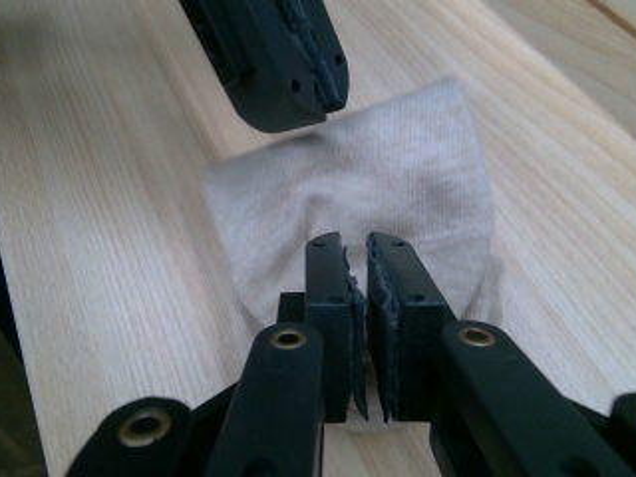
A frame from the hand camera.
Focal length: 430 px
the surface at column 507, row 154 range from camera (inches) = 7
farther from lens, the surface at column 322, row 305 or the surface at column 271, row 106 = surface at column 271, row 106
the cloth seen at column 384, row 179 camera range (inches) = 4
Distance (the cloth seen at column 384, row 179, the surface at column 569, row 255) (inches) = 3
distant one of the surface at column 275, row 249, the surface at column 159, row 332 = surface at column 159, row 332
distance from camera to the surface at column 16, row 215 (inches) = 6
est. distance the surface at column 159, row 332 to the surface at column 271, row 106 (inches) = 3
